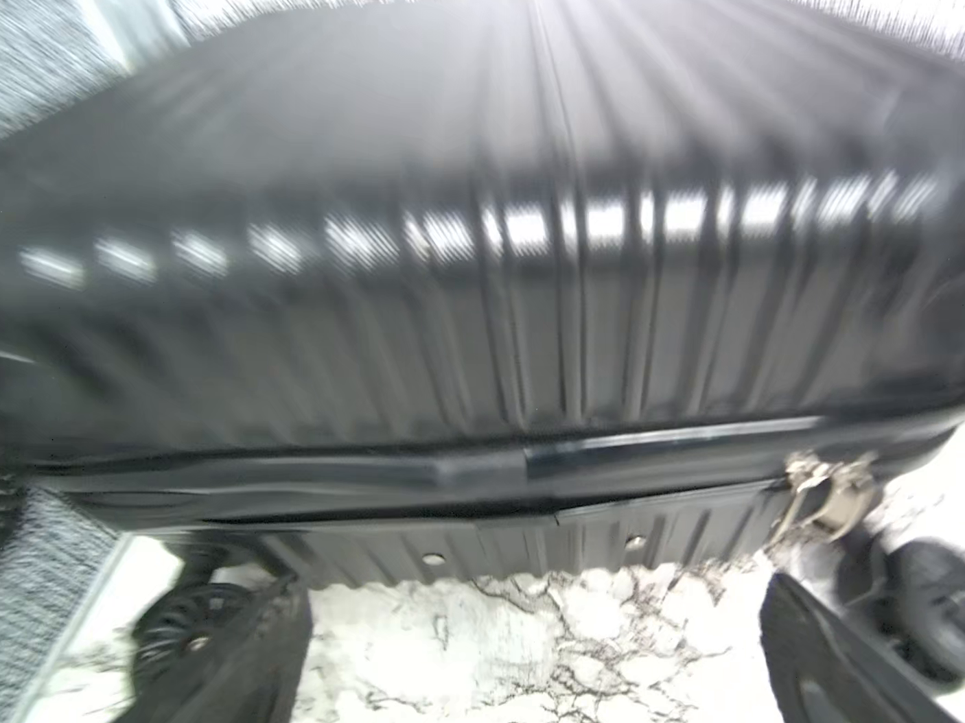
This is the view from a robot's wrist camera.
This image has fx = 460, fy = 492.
Along the approach direction, how far is the caster wheel located at column 173, row 628 past the fingertips?
About 6.4cm

Lateral shift needed to align the end effector with the caster wheel located at column 173, row 628?
15.4cm to the left

